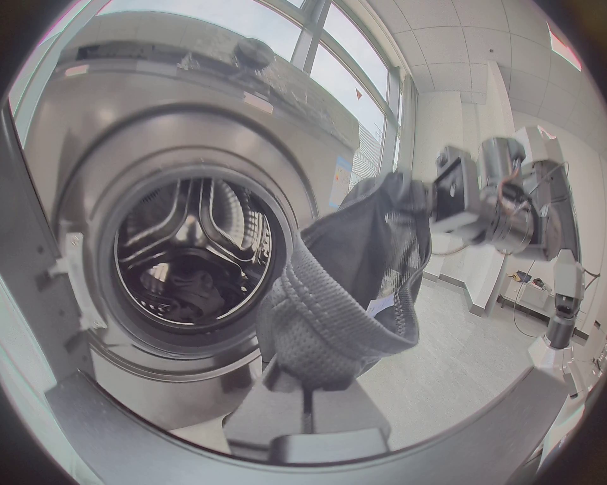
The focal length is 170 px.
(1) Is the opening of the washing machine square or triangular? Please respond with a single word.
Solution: Round
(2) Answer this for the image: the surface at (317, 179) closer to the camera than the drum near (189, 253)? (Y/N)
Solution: Y
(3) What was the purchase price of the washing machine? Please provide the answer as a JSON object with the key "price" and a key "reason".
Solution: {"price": null, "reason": "The purchase price cannot be determined from the photograph."}
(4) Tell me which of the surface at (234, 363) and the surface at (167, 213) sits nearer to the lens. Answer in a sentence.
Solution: It looks like the surface at (234, 363) is nearer.
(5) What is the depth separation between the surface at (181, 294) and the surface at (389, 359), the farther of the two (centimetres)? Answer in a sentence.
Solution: It's 35.3cm farther away.
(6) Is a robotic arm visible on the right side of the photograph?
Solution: Yes, a robotic arm is visible on the right side.
